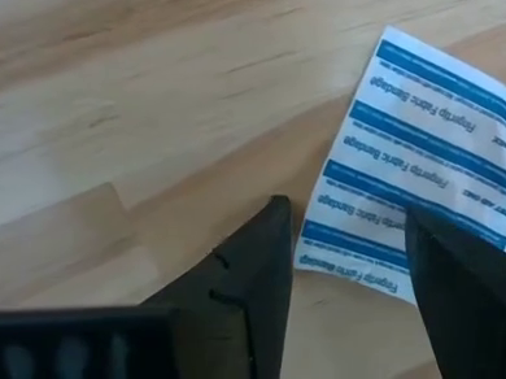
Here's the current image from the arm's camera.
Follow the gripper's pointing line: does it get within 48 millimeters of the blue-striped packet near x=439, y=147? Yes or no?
yes

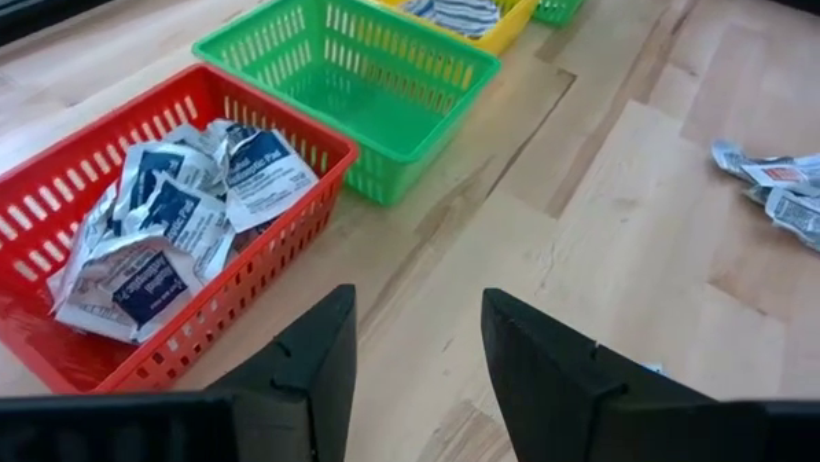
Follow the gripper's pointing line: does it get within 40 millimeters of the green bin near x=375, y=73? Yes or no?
no

